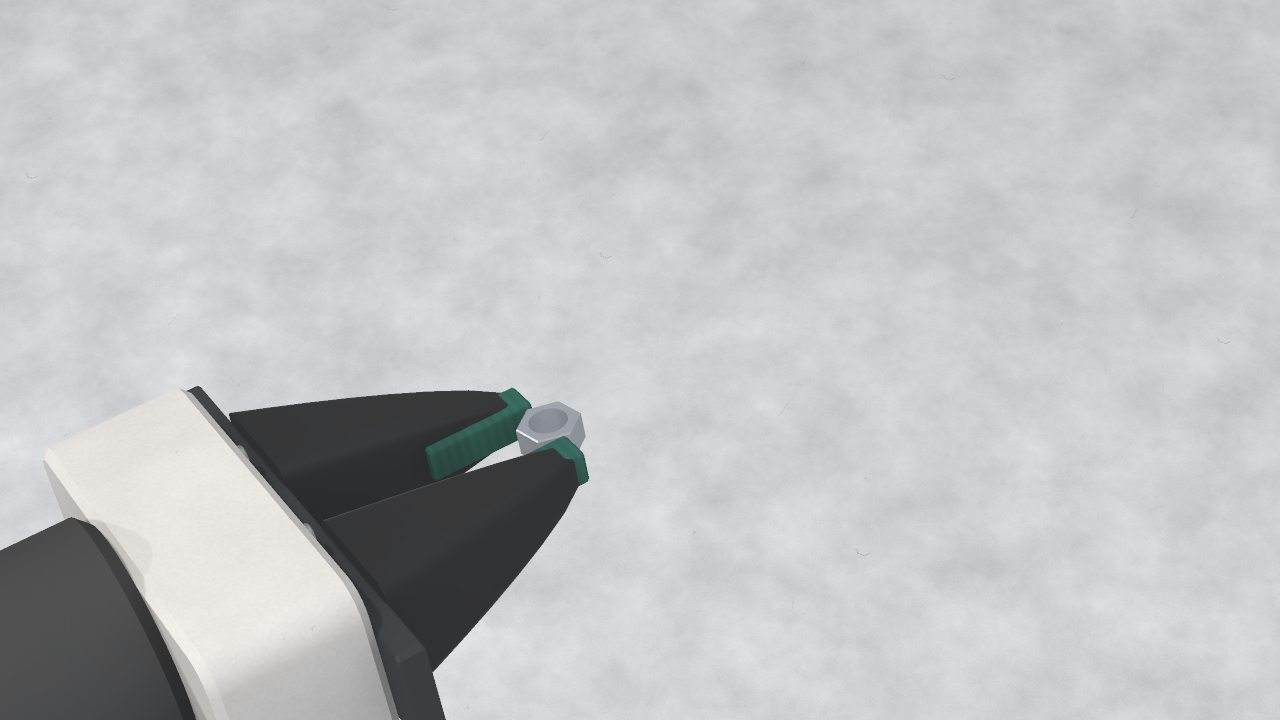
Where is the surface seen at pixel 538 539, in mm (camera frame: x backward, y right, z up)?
(-526, -21, -38)

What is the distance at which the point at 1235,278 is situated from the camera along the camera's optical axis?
6.008 ft

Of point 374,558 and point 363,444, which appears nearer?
point 374,558

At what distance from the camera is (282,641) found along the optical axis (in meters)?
0.47

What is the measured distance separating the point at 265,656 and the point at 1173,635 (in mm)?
1253

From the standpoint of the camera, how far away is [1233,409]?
175.8cm

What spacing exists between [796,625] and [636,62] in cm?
54.0

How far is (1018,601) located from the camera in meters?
1.67

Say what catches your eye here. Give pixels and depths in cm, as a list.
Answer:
- nut [549, 426]: 55.2 cm

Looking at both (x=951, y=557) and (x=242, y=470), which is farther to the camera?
(x=951, y=557)

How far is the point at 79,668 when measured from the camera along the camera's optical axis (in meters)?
0.48

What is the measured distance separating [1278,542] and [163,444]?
50.53 inches

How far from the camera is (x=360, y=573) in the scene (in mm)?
501

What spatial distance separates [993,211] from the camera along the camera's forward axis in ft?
6.16

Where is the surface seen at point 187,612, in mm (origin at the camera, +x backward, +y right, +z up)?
(-480, -87, -49)

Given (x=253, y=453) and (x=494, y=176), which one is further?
(x=494, y=176)

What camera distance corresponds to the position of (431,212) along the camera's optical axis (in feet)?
6.22

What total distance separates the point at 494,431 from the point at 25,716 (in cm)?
12.4
